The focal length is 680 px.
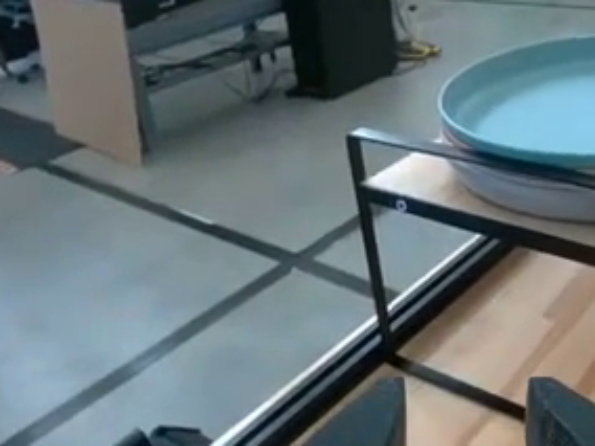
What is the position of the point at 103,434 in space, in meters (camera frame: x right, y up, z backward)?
(-0.490, -0.546, -1.798)

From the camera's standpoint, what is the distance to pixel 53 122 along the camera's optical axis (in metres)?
4.294

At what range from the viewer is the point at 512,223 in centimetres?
34.1

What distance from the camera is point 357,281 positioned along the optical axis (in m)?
2.218

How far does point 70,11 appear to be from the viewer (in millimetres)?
3508

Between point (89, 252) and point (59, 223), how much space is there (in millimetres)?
364

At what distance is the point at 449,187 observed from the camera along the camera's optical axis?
389 mm

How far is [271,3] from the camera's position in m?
3.837

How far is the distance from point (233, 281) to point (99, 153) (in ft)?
5.506

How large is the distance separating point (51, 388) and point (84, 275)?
2.121 ft

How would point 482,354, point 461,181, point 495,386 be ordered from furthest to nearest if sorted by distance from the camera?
point 482,354
point 495,386
point 461,181

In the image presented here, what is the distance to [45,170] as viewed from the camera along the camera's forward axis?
3635 millimetres

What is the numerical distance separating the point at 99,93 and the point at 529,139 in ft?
11.306

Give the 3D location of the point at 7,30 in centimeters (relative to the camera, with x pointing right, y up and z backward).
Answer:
(-194.1, 129.6, -516.5)

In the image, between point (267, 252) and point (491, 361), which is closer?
point (491, 361)

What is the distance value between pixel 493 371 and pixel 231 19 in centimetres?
351.4

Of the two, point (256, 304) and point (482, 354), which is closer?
point (482, 354)

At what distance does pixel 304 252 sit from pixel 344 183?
1.857 ft

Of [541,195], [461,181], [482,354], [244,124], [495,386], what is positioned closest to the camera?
[541,195]

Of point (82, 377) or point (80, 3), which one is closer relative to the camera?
point (82, 377)

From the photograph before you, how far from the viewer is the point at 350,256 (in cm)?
236.8

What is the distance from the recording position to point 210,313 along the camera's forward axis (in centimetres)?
221.3

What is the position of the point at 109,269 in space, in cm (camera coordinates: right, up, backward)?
(-66.5, -17.5, -260.2)
